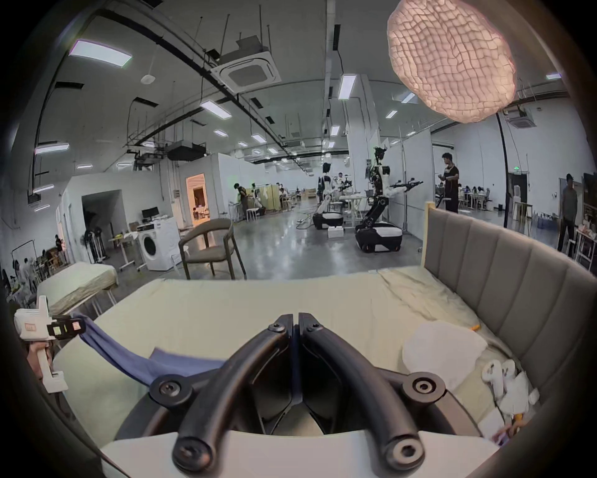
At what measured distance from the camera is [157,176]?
6.116 m

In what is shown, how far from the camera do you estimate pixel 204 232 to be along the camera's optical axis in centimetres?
195.8

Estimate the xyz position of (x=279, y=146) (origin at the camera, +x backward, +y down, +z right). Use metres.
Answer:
(-7.475, -4.307, -0.923)

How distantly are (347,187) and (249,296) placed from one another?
3747 mm

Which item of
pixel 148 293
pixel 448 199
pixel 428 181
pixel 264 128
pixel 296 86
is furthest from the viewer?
pixel 264 128

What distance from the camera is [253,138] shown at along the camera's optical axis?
7290mm

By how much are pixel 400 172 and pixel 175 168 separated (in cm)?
875.4

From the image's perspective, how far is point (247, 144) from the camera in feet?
24.280

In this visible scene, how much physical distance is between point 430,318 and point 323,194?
3.785 metres

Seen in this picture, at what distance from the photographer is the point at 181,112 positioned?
4.847 metres

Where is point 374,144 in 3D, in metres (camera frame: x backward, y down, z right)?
(-3.366, -2.125, 1.699)

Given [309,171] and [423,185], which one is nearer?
[423,185]

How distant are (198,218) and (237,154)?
141.49 inches

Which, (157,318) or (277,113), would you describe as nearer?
(157,318)

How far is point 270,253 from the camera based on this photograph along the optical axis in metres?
3.025

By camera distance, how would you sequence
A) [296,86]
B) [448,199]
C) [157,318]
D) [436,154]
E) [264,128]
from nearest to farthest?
[157,318] → [448,199] → [296,86] → [264,128] → [436,154]

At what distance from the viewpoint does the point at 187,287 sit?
977mm

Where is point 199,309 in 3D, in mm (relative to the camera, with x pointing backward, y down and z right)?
(-745, 348, -495)

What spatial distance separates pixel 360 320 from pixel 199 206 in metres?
8.623

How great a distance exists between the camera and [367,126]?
4976 mm

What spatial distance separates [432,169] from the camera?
188.5cm

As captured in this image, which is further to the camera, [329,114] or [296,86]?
[329,114]

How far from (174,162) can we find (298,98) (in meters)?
6.235
